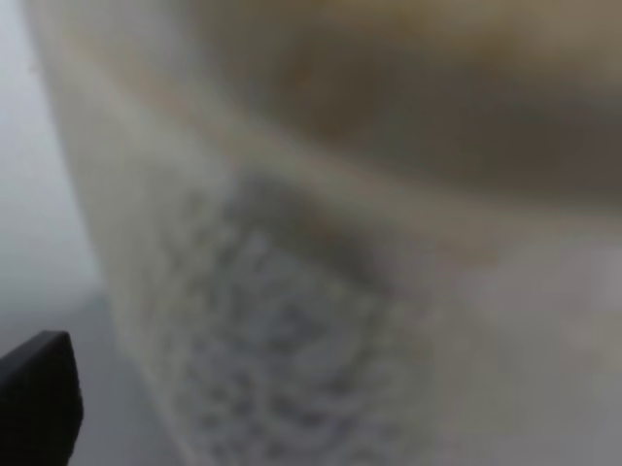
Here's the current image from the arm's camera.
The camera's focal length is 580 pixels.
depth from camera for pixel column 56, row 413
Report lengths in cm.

10.8

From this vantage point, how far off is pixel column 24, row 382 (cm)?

9.7

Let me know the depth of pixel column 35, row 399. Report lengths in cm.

10.1

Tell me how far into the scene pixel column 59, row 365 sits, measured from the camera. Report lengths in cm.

10.9

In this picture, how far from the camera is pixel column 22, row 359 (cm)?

10.1

